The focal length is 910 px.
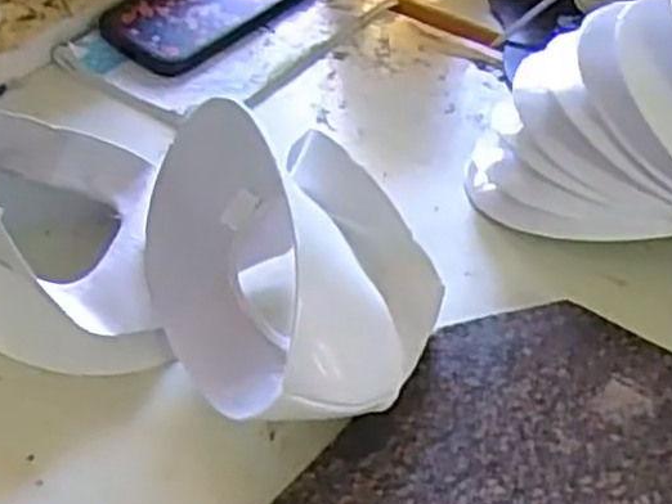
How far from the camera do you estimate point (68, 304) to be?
0.43m

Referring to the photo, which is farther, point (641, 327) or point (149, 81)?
point (149, 81)

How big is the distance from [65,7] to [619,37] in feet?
1.27

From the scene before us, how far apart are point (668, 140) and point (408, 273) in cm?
13.0

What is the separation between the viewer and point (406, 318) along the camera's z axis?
38.9cm

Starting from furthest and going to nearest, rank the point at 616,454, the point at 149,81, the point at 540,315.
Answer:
the point at 149,81 → the point at 540,315 → the point at 616,454

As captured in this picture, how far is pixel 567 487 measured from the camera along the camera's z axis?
36.5 centimetres

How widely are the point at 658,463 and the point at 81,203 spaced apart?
0.33m

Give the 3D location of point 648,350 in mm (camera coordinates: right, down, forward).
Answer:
(138, 44, 412)

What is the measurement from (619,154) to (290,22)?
30.1 centimetres

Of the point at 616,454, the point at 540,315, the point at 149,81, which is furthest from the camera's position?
the point at 149,81

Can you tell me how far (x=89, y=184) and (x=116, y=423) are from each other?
13.4 cm

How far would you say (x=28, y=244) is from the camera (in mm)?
503

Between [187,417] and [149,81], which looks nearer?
[187,417]

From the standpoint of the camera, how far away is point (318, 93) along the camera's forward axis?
59.5cm

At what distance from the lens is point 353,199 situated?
39.2 centimetres

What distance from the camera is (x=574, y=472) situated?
0.37 meters

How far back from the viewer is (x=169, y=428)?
0.41 m

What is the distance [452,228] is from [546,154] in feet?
0.22

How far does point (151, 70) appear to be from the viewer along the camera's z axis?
0.61m

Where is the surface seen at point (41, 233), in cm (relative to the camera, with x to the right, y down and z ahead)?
(-16.4, -1.0, 50.6)

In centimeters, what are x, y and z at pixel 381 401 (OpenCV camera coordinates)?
(1.9, 6.1, 37.5)

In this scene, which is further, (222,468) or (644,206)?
(644,206)
